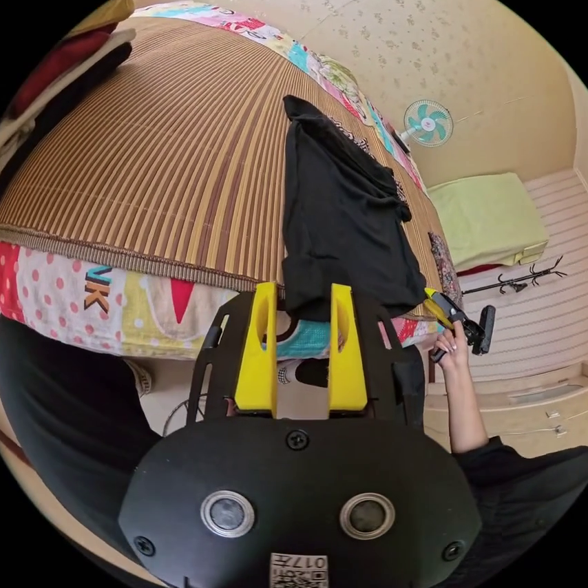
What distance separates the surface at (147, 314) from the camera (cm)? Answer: Depth: 12.5 cm.
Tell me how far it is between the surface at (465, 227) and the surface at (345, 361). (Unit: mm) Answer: It's about 2206 mm.
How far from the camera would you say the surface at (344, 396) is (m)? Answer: Roughly 0.064 m from the viewpoint.
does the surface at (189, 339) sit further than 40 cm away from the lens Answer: no
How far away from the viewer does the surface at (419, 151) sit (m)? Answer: Roughly 1.234 m.
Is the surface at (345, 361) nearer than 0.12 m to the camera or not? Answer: yes
